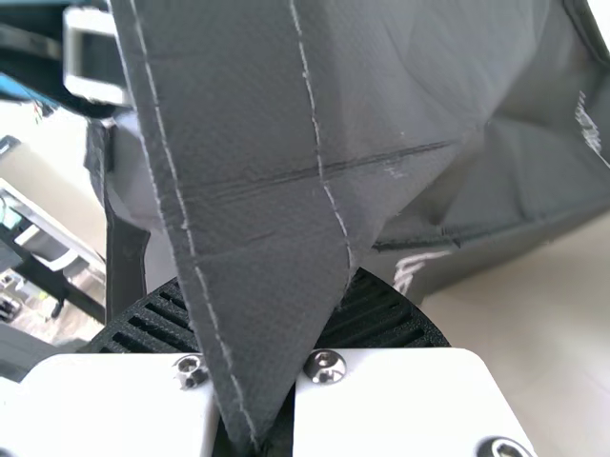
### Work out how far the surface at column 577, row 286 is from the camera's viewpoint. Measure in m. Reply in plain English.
I'd estimate 0.330 m.

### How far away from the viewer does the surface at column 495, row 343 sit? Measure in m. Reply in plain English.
Around 0.336 m.

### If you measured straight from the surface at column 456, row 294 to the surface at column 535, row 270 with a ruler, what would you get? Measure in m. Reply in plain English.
Estimated: 0.078 m.

